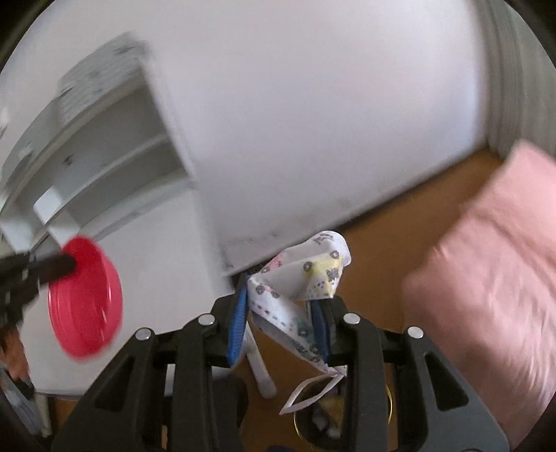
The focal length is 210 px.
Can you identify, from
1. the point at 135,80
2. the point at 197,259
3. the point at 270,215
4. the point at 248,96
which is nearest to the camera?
the point at 197,259

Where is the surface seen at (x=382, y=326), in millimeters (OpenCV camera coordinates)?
(416, 392, 729)

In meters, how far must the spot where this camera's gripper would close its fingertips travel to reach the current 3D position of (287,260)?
0.029

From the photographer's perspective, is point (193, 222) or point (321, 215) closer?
point (193, 222)

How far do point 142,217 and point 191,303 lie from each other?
0.292 metres

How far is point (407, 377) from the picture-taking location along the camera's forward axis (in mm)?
47

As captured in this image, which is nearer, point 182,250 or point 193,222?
point 182,250

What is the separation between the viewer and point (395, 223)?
111.8cm

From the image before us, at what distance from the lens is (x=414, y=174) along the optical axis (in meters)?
1.143

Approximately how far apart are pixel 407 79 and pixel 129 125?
117.9 cm

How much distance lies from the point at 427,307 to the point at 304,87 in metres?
0.760

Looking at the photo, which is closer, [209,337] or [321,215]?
[209,337]

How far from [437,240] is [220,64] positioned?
4.165 feet

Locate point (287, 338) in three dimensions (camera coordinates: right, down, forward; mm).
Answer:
(4, 52, 93)

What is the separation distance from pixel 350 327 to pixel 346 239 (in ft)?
3.632

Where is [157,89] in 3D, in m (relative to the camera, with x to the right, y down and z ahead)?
(-0.258, -0.298, 0.329)

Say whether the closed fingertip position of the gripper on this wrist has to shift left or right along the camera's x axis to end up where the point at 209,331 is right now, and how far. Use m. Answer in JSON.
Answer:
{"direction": "left", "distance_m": 0.027}

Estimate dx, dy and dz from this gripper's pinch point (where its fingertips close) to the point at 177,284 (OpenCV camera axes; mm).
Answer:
(-129, 33, 113)

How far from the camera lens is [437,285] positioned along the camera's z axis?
38.3cm

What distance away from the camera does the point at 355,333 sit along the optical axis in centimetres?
6.6

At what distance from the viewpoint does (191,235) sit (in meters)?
0.307

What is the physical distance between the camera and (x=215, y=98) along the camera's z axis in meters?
0.543

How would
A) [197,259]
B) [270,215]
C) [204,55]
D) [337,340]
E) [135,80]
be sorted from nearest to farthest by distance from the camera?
[337,340]
[197,259]
[135,80]
[204,55]
[270,215]

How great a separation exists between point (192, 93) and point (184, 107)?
0.169ft

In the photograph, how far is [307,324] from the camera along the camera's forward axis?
94 millimetres

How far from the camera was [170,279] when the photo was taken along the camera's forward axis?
251mm

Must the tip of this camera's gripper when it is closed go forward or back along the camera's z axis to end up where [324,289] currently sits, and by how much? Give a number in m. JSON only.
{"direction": "back", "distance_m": 0.037}
